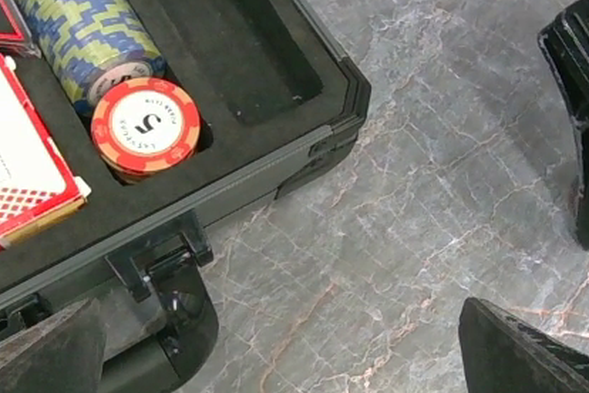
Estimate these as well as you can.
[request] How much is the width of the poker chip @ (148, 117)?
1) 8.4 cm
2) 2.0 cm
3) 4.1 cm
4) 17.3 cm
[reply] 3
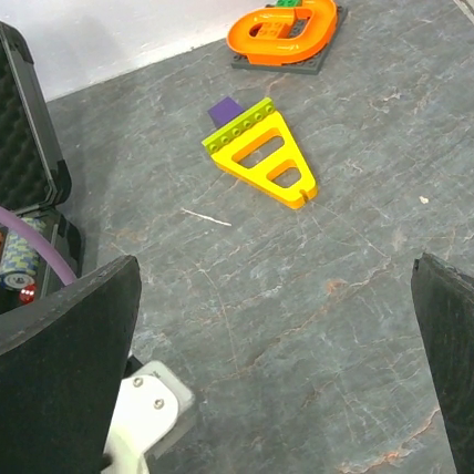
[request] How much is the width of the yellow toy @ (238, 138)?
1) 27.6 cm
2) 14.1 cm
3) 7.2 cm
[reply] 3
